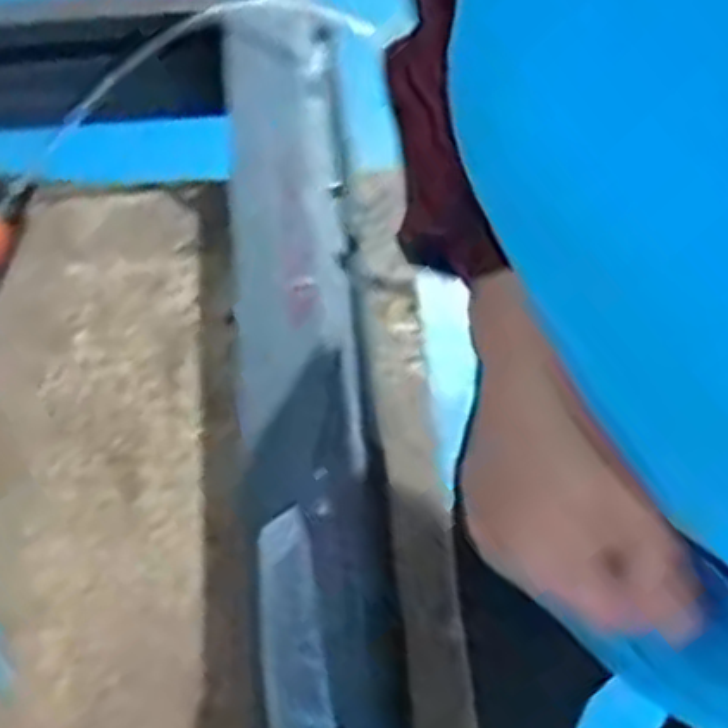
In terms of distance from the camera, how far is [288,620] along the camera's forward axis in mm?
403

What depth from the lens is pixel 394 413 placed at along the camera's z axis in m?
0.585

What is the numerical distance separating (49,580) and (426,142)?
0.916ft

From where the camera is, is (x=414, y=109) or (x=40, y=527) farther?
(x=40, y=527)

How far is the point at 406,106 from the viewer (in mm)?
448

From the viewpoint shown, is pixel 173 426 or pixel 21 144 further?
pixel 21 144

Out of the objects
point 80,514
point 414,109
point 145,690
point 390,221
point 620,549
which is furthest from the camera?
point 390,221

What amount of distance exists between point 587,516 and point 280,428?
0.541 feet

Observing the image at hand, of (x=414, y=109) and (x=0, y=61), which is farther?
(x=0, y=61)

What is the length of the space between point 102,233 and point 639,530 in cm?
38.4

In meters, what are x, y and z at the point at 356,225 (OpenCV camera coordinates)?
(-0.005, -0.081, 0.661)

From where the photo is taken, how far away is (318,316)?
21.50 inches

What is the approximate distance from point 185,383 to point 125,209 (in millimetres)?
129

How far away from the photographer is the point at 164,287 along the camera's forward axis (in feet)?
2.089

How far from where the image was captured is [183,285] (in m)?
0.640

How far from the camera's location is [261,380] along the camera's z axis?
1.706 ft

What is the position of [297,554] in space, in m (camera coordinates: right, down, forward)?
(-0.025, 0.072, 0.418)

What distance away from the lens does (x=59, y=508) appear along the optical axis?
56.1 centimetres

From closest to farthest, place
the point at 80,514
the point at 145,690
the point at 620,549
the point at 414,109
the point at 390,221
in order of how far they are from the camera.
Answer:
the point at 620,549, the point at 414,109, the point at 145,690, the point at 80,514, the point at 390,221

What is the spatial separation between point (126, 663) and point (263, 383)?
0.482 feet

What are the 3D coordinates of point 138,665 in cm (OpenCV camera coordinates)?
(-10.6, 14.1, 51.2)

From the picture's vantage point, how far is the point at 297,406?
20.70 inches

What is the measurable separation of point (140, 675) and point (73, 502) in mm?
102
